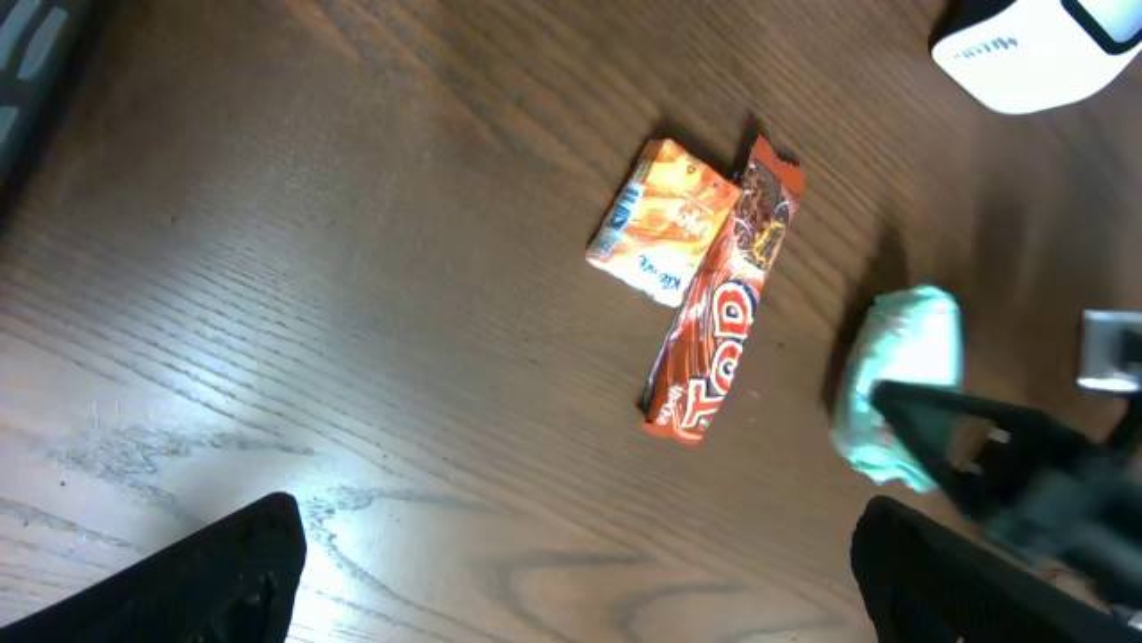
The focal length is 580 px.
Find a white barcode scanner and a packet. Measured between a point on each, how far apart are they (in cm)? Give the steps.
White barcode scanner: pixel (1032, 52), depth: about 31.9 cm
Packet: pixel (691, 375), depth: about 32.9 cm
Offset in the image plane: about 26.1 cm
Depth offset = 32.9 - 31.9 = 1.0 cm
Distance = sqrt(offset in the image plane^2 + depth offset^2) = sqrt(26.1^2 + 1.0^2) = 26.1 cm
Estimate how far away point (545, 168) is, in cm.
30.0
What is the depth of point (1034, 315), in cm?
44.0
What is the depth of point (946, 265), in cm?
40.0
